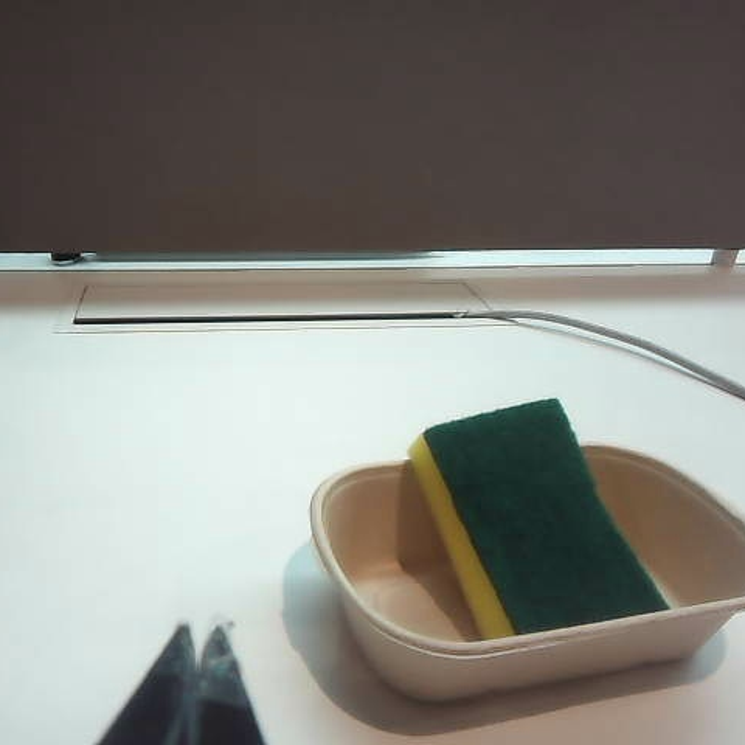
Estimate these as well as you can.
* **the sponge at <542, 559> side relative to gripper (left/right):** Right
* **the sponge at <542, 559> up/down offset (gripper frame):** Down 124 millimeters
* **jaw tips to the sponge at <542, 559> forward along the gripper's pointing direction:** 150 millimeters
